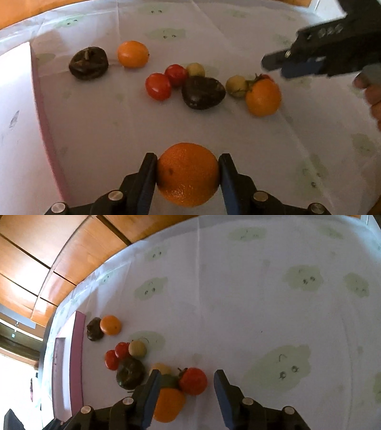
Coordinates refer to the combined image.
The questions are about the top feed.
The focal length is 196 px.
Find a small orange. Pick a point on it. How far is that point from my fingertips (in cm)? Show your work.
Where the fingertips would meet: at (186, 157), depth ≈ 13.1 cm
Small orange: at (133, 54), depth ≈ 21.6 cm
Forward = object depth - fingertip depth = 21.6 - 13.1 = 8.5 cm
Right of the fingertips ≈ -6.2 cm
Down from the fingertips ≈ -9.5 cm
Distance = √(forward² + right² + down²) = √(8.5² + (-6.2)² + (-9.5)²) = 14.2 cm
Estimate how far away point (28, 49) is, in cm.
19.1
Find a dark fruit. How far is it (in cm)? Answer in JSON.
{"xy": [89, 66], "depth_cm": 19.8}
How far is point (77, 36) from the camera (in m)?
0.262
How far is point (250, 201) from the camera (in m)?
0.073
